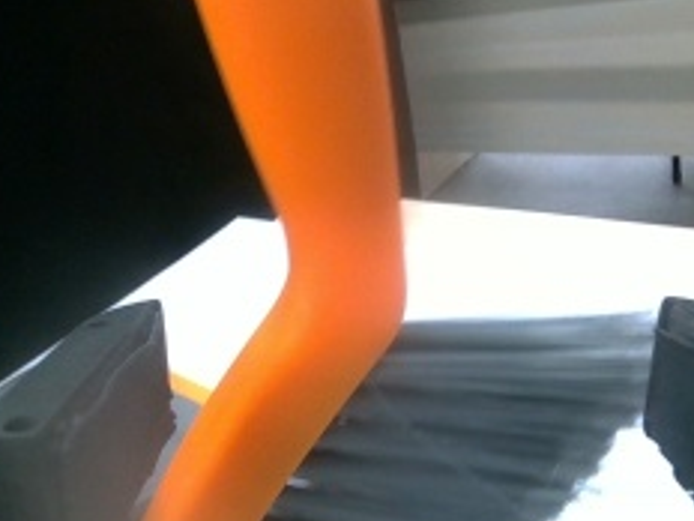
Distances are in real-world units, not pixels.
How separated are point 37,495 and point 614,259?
418 millimetres

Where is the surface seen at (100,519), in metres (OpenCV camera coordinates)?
(-0.030, 0.031, 0.077)

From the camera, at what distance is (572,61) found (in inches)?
56.17

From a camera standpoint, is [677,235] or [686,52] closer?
[677,235]

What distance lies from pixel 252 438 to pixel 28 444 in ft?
0.09

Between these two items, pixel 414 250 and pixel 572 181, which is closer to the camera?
pixel 414 250

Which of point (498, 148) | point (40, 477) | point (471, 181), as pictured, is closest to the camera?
point (40, 477)

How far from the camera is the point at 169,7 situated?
140.4cm

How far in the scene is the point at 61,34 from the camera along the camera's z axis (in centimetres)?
121.7

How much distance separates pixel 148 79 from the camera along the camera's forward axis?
4.457ft

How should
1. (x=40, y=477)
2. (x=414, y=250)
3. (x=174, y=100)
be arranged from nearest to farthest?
(x=40, y=477), (x=414, y=250), (x=174, y=100)

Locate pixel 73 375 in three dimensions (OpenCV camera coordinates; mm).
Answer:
(-34, 14, 80)

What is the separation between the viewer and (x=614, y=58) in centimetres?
137.0

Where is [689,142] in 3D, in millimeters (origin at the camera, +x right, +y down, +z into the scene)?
(712, -244, 1356)

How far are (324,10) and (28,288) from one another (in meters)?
1.25

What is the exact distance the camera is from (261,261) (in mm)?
519

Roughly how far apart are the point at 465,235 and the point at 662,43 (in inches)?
40.79

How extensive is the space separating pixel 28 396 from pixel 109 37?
1.37 meters

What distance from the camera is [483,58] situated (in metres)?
1.54

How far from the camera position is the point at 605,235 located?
461mm

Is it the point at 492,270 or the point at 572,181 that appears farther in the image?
the point at 572,181

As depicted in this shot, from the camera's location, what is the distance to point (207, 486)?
0.269ft

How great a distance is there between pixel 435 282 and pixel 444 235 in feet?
0.33
